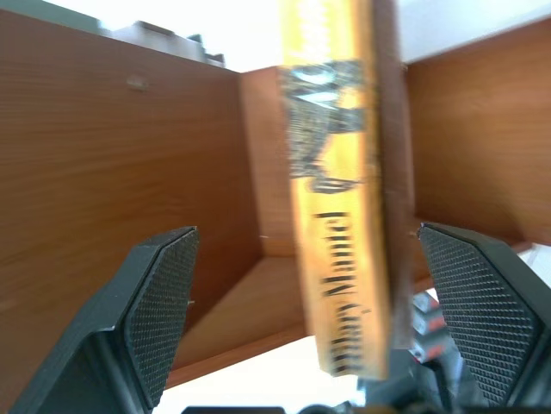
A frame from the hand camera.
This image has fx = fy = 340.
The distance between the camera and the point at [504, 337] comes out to 70mm.
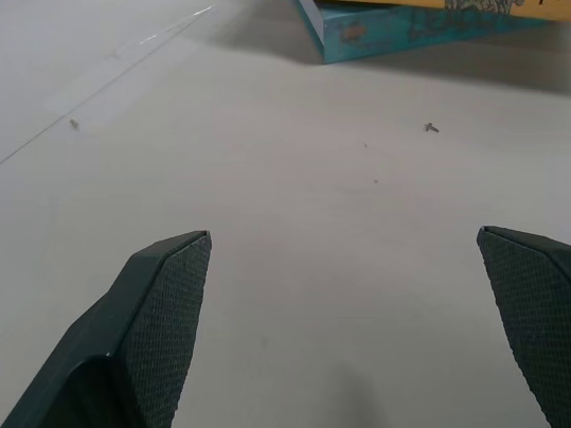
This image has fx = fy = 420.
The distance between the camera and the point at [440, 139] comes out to 202mm.
